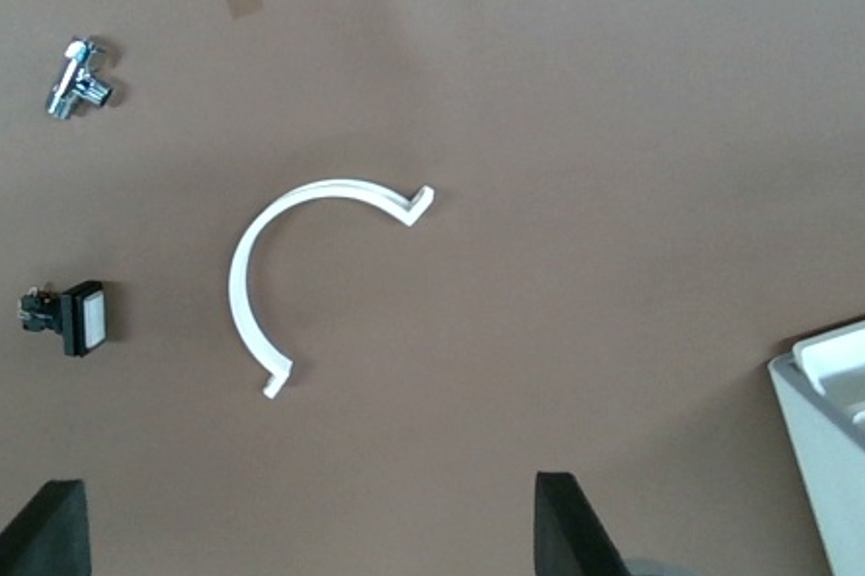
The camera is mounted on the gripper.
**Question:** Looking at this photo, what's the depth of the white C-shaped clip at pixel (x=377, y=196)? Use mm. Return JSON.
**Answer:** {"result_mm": 543}

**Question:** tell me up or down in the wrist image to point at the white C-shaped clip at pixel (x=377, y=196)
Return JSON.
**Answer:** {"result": "up"}

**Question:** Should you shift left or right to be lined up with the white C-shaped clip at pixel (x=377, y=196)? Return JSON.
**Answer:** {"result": "right"}

